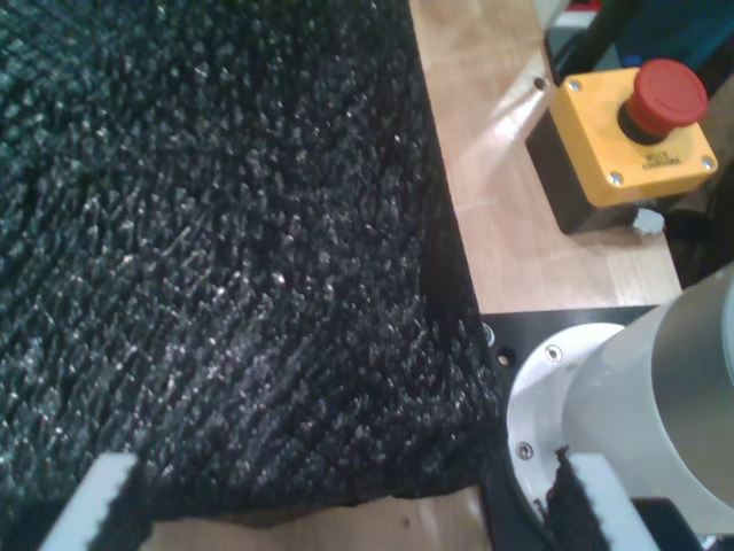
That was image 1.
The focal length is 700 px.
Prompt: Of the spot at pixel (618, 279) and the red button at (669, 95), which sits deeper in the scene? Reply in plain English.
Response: It's the spot at pixel (618, 279).

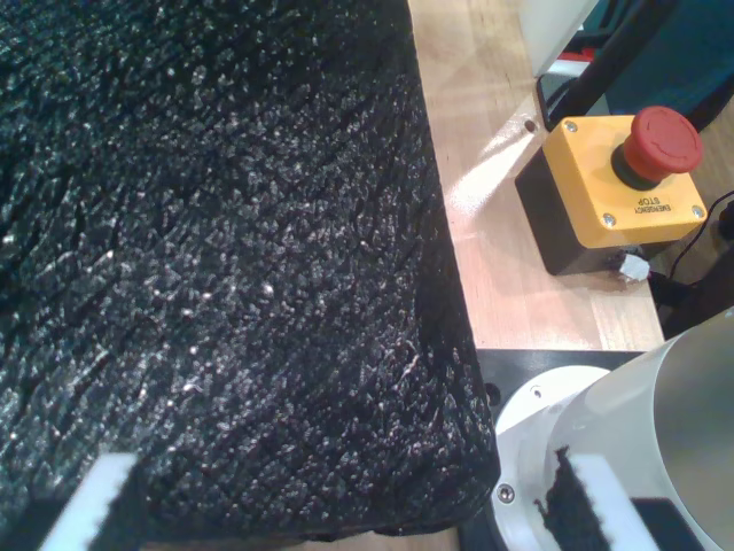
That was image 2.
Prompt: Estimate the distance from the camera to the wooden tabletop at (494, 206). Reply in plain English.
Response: Depth: 41.6 cm.

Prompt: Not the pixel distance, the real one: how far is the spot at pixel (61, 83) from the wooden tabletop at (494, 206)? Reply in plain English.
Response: About 24.3 cm apart.

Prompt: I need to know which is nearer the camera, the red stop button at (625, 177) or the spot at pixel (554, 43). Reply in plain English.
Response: The red stop button at (625, 177) is the nearer one.

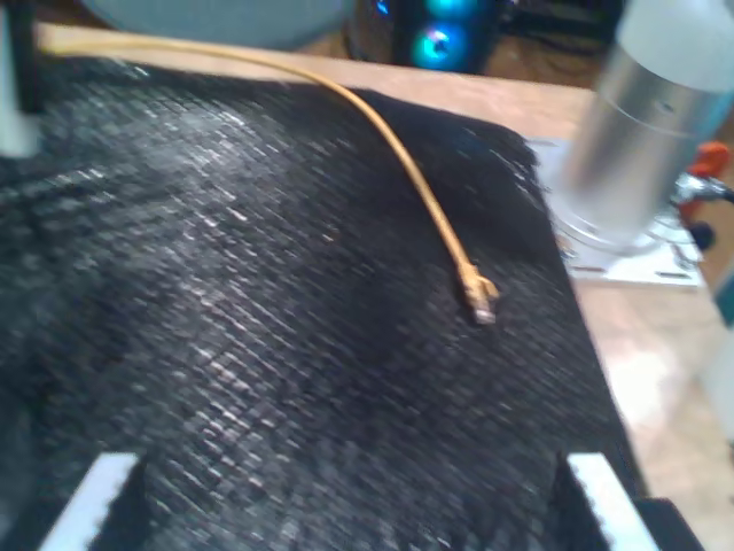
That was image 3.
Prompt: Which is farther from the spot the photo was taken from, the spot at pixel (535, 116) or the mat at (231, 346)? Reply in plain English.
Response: It would be the spot at pixel (535, 116).

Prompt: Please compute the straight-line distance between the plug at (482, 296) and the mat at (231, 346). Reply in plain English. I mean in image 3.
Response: Roughly 15.6 cm.

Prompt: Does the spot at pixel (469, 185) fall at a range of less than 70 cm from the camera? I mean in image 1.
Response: yes

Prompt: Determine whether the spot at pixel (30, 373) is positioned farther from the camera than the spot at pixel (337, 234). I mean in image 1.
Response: no

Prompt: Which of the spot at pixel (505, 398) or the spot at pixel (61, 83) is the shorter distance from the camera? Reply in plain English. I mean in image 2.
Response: Looks like the spot at pixel (61, 83).

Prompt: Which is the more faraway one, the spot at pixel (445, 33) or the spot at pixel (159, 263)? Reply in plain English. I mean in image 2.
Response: The spot at pixel (445, 33) is farther.

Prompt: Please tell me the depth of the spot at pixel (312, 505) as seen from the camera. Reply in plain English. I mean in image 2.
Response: About 22.3 cm from the camera.

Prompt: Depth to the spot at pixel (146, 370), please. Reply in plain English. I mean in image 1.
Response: It's 24.2 cm away.

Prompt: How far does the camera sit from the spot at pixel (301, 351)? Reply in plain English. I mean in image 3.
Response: 38.1 cm.

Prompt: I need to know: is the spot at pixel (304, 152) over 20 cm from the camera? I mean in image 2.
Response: yes

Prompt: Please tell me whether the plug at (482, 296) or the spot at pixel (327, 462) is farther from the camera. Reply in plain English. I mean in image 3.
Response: That's the plug at (482, 296).

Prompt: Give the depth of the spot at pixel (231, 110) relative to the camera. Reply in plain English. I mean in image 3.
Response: 51.4 cm, roughly.

